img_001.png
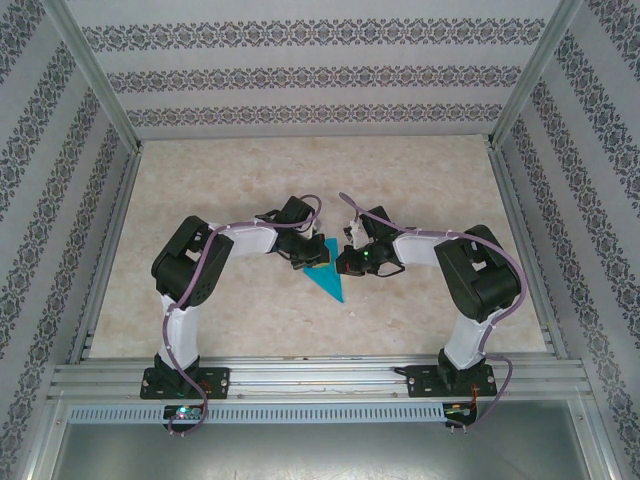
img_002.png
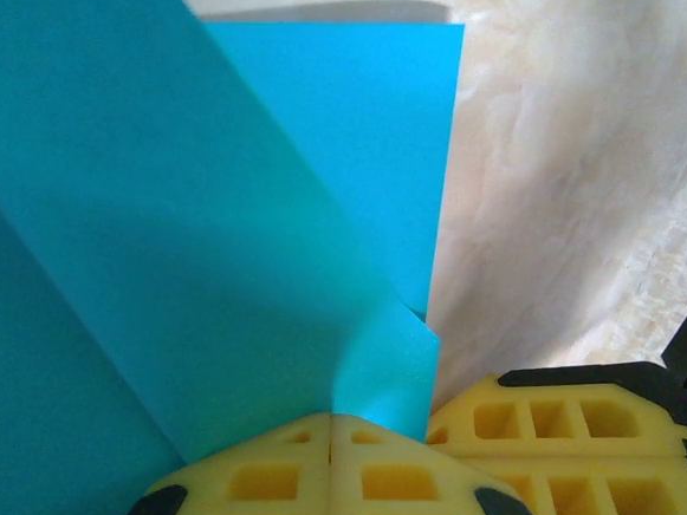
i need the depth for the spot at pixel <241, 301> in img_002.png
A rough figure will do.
66 mm, roughly.
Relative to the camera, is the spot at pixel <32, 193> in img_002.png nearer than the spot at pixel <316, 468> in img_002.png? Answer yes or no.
yes
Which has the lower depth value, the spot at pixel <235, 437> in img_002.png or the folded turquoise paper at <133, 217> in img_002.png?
The folded turquoise paper at <133, 217> in img_002.png is closer to the camera.
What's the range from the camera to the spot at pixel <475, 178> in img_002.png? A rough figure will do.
99 mm from the camera.
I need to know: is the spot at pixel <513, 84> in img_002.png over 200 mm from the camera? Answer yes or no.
no
